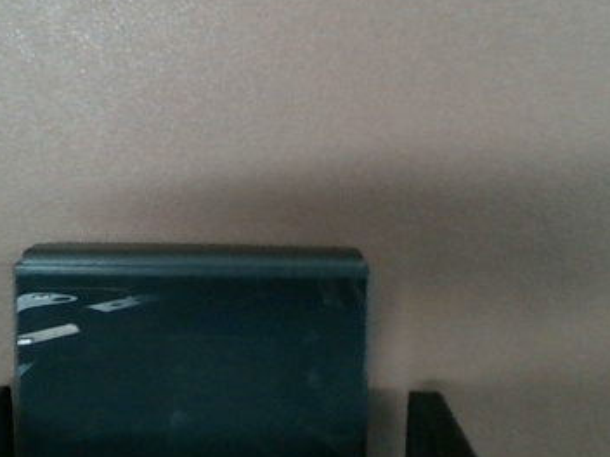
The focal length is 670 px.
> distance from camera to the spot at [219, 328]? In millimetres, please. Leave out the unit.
139
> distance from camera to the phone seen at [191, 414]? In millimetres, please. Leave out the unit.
141
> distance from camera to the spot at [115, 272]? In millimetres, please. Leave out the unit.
136
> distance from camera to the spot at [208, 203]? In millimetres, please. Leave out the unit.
151
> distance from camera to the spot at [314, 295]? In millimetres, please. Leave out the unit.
140
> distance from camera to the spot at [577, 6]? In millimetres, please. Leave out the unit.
149
